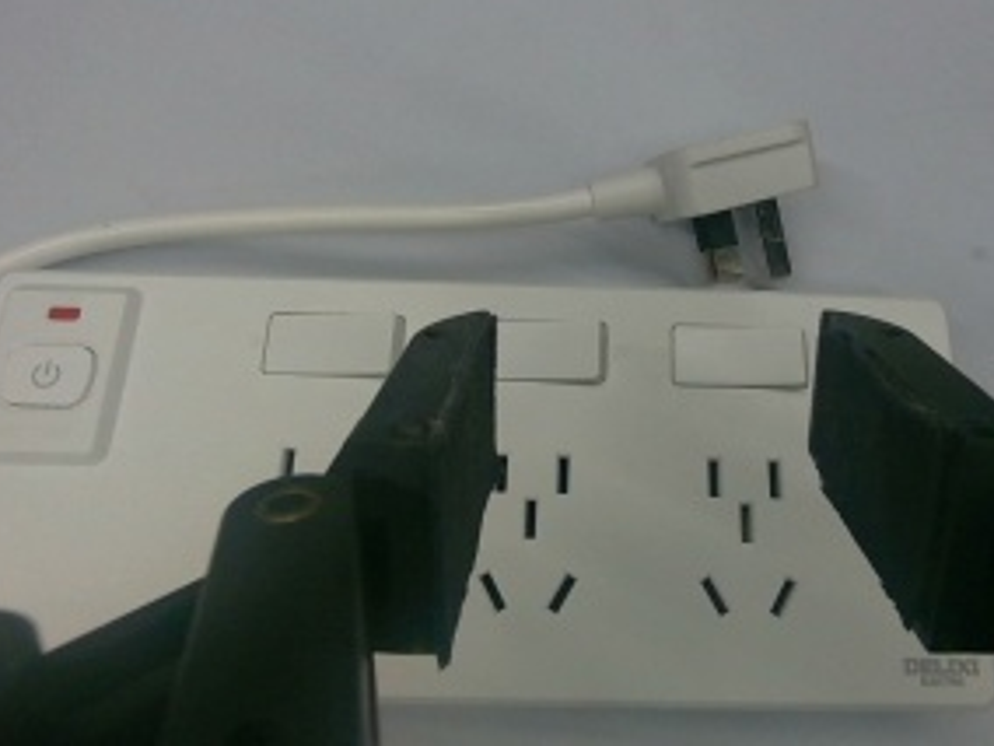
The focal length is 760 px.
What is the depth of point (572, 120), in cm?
21.0
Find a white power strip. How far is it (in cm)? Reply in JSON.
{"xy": [677, 590], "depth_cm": 14.8}
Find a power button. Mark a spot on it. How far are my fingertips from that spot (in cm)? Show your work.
Where the fingertips would meet: pixel (646, 383), depth ≈ 11.2 cm
Power button: pixel (50, 369), depth ≈ 15.6 cm
Forward = object depth − fingertip depth = 15.6 − 11.2 = 4.4 cm
Right of the fingertips ≈ -12.0 cm
Down from the fingertips ≈ 0.1 cm
Distance = √(forward² + right² + down²) = √(4.4² + (-12.0)² + 0.1²) = 12.8 cm
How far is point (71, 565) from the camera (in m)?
0.15
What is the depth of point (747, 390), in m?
0.16
